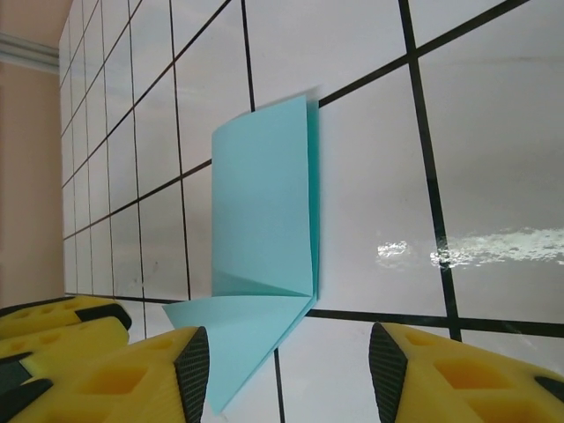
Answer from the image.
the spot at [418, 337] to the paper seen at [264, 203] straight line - 13.2 cm
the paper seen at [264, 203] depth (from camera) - 20.0 cm
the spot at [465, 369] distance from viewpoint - 7.0 cm
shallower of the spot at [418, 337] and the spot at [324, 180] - the spot at [418, 337]
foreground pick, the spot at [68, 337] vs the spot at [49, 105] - the spot at [68, 337]
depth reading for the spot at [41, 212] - 67.0 cm
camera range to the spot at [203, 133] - 25.4 cm
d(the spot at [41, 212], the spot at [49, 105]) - 22.7 cm
